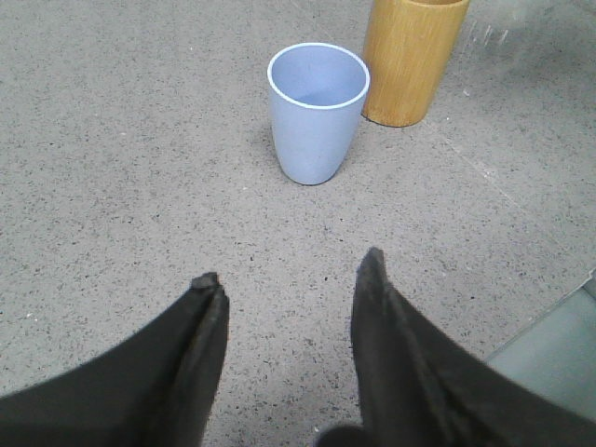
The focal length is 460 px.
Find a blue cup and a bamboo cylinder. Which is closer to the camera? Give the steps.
Blue cup: at (317, 112), depth ~ 32.8 cm
Bamboo cylinder: at (410, 60), depth ~ 40.9 cm
Depths: 32.8 < 40.9
Closer to the camera: blue cup
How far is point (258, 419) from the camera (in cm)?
30.0
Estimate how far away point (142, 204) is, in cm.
39.8
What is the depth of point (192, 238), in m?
0.38
